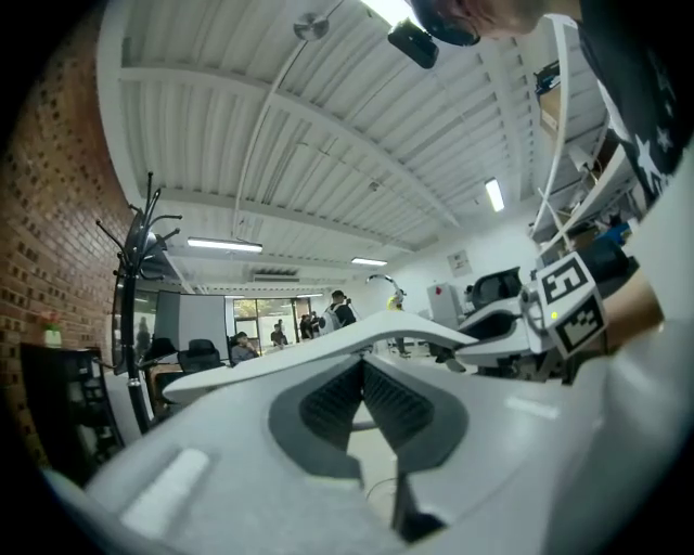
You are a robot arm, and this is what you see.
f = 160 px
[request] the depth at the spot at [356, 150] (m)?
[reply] 1.515
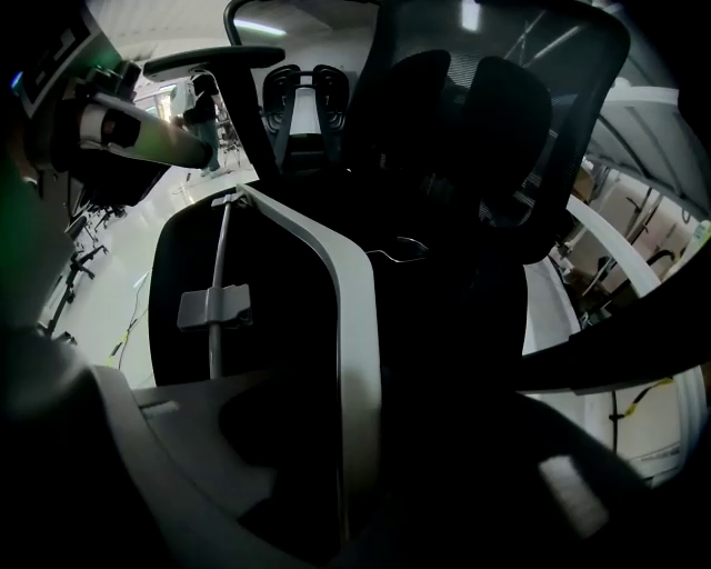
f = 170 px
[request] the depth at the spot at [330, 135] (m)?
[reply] 0.464
